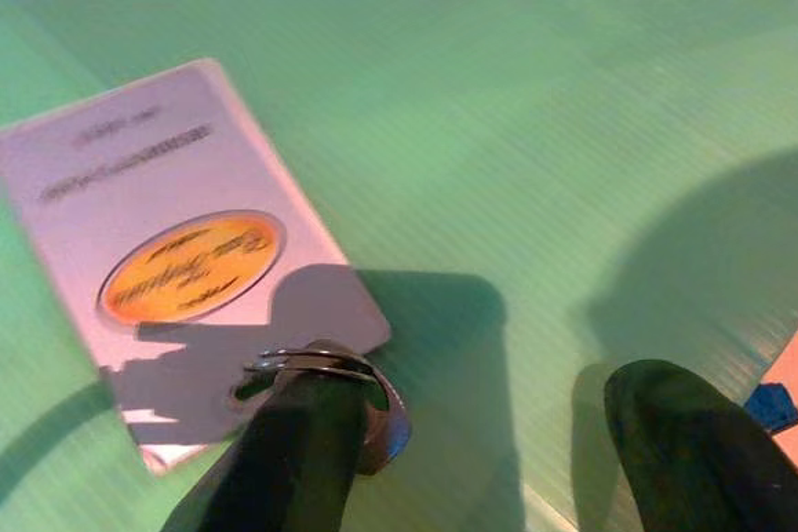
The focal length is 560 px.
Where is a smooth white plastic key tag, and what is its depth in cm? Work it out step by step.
Pixel: (164, 207)
Opposite edges: (66, 309), (299, 188)
Size in the image = √((299 − 66)² + (309 − 188)²) = 263 px
Real size ≈ 5.5 cm
Depth = focal length × real size / size in the image = 560 × 5.5 / 263 = 11.7 cm
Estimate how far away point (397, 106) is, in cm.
15.2
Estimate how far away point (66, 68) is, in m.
0.146
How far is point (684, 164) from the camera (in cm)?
15.2
